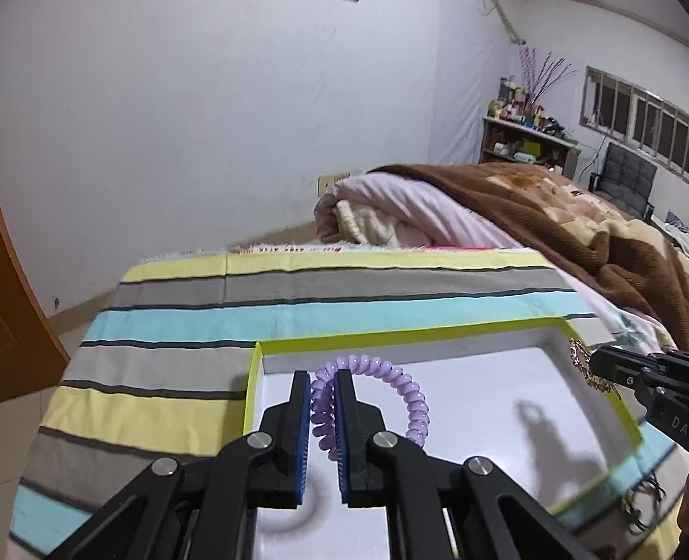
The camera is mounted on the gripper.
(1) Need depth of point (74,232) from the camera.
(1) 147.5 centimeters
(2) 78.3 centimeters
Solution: 2
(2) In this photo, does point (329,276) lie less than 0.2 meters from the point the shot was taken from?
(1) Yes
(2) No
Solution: 2
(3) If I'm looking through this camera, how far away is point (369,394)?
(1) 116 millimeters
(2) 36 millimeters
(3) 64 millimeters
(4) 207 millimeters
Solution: 4
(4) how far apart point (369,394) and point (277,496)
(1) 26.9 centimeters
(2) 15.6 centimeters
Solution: 2
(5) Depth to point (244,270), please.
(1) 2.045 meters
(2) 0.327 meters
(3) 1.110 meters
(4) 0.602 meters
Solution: 2
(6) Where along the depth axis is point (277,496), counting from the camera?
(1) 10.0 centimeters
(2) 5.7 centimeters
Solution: 2
